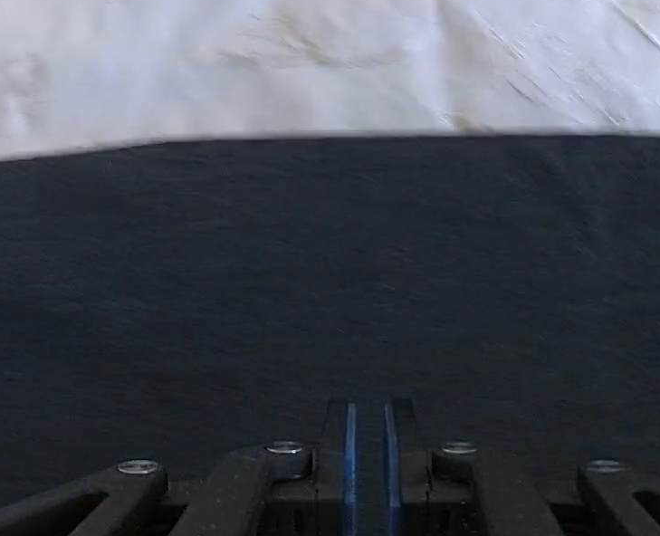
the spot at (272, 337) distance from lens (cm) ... 21.7
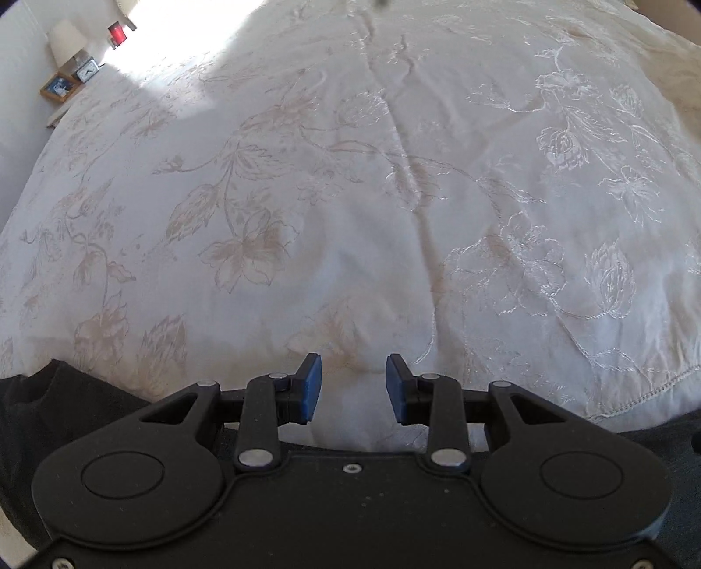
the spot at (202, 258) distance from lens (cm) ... 23.8
